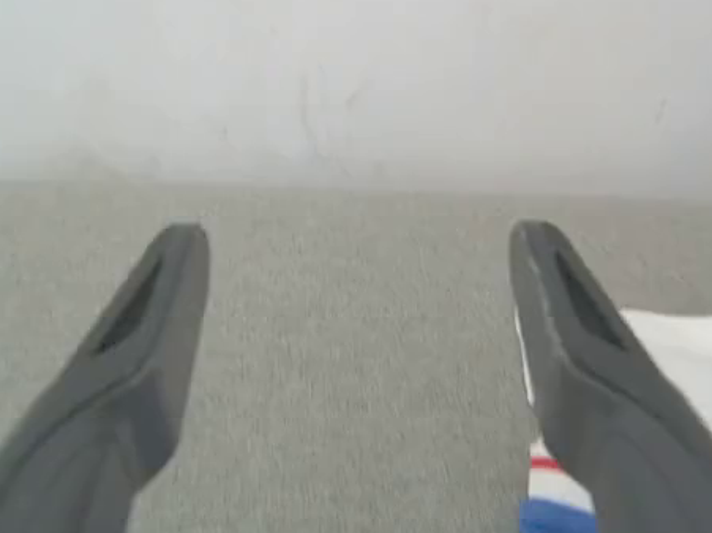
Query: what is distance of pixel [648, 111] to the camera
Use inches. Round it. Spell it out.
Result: Twenty-two inches.
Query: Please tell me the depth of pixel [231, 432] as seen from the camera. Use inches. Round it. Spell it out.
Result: Twelve inches.
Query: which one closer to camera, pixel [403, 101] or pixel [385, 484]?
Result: Pixel [385, 484].
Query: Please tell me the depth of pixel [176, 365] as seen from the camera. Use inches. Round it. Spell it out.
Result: Four inches.
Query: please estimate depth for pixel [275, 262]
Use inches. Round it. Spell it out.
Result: Fifteen inches.
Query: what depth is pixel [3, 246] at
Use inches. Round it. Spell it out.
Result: Sixteen inches.
